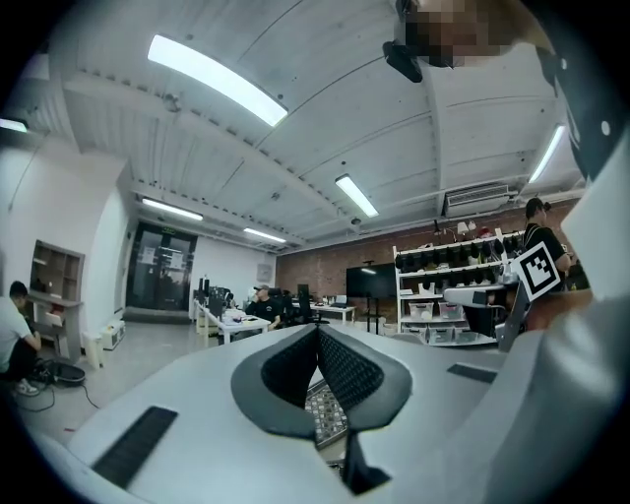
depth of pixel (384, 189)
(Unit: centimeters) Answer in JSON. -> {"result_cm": 243.7}
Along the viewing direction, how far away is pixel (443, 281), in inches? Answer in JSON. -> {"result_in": 81.8}
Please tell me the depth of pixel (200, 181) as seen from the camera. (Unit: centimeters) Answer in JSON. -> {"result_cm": 207.9}
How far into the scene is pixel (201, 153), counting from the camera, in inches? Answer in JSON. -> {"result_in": 60.3}
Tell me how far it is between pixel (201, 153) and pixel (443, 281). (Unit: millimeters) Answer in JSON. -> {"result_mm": 4250}
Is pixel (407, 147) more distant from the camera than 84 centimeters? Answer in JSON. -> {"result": true}
